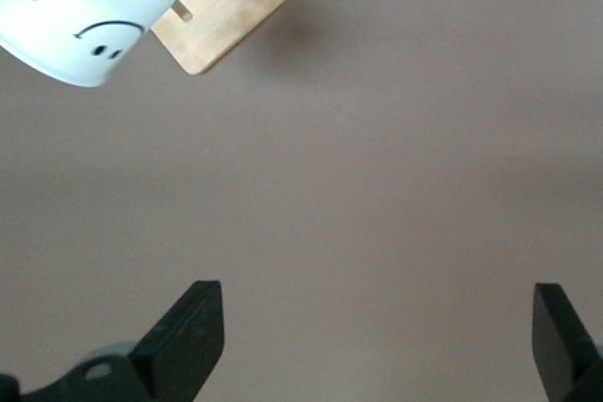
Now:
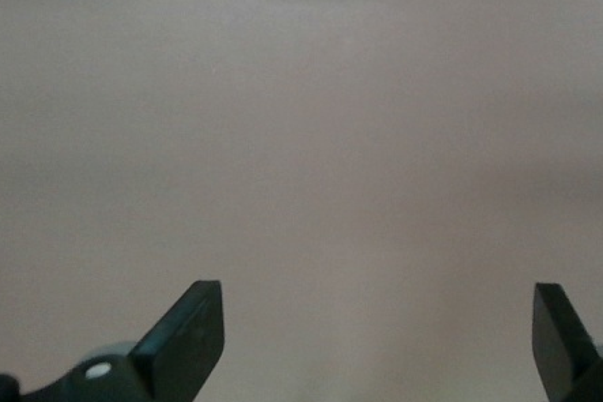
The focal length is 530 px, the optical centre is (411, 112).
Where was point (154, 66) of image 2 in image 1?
[146, 147]
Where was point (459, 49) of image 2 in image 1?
[454, 128]
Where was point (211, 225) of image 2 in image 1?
hidden
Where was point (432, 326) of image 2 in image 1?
out of view
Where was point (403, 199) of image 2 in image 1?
[400, 281]
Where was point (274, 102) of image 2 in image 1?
[267, 183]
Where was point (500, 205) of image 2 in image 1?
[499, 286]
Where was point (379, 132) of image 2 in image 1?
[373, 213]
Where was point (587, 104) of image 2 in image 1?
[587, 182]
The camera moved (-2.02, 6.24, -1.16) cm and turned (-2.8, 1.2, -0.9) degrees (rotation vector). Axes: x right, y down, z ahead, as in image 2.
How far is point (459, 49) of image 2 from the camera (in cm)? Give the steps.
Match in image 1: (454, 128)
Lens distortion: small
Without the rotation = (454, 128) rotated by (2.8, -1.2, 0.9) degrees = (443, 103)
Shift in y = 103 - 49 = 54 px
Pixels from centre = 103 - 112 = -9 px
Depth = (focal length × move down - pixels from centre × move ahead) / shift = (530 × 6.24 - (-9) × (-1.16)) / 54 = (3307.2 - 10.44) / 54 = 3296.76 / 54 = 61.1 cm
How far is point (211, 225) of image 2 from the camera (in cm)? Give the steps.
Match in image 1: hidden, so can't triangulate
Depth by eye ≈ 66.2 cm
